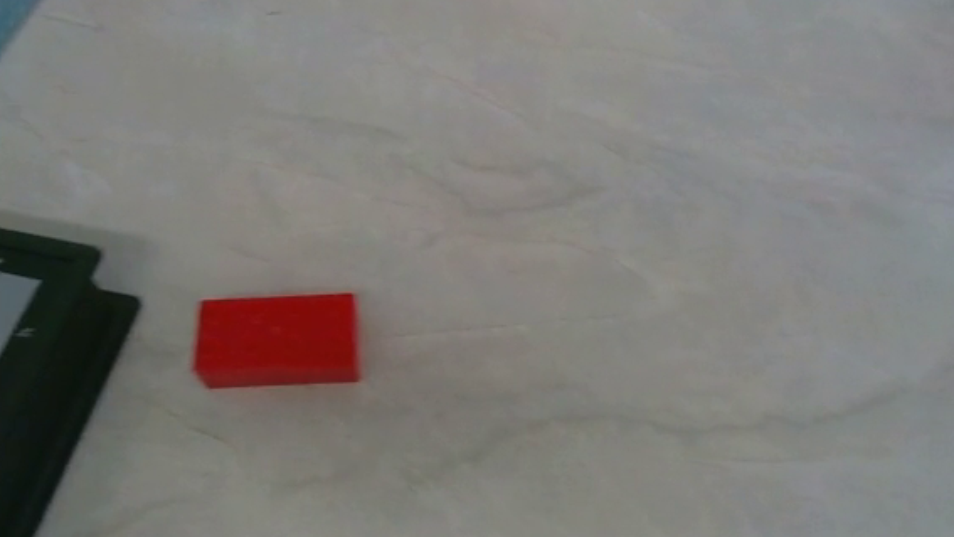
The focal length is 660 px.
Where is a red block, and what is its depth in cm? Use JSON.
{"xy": [276, 339], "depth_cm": 25.9}
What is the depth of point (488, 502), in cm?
25.2
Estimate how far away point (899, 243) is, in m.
0.303
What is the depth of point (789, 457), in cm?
25.9
